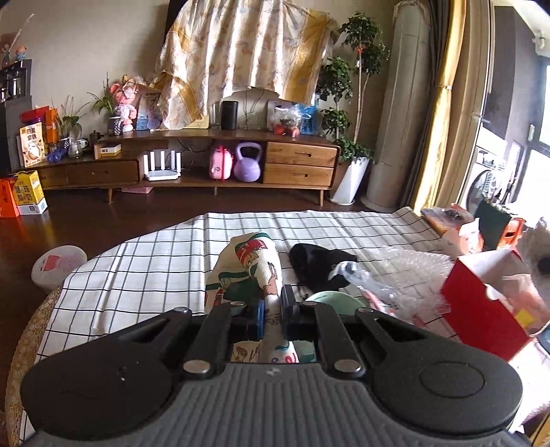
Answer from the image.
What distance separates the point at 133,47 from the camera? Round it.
133 centimeters.
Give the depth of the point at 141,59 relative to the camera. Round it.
139 centimeters, roughly.
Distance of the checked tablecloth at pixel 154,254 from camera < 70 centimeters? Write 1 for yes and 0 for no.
1
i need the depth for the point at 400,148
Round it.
The camera is 173 centimeters from the point at 400,148.
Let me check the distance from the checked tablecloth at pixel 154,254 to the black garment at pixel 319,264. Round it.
~31 centimeters
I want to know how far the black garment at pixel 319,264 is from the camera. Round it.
The camera is 46 centimeters from the black garment at pixel 319,264.
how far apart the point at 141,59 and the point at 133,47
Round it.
13 centimeters or so.
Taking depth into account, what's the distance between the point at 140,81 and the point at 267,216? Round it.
Roughly 159 centimeters in a straight line.
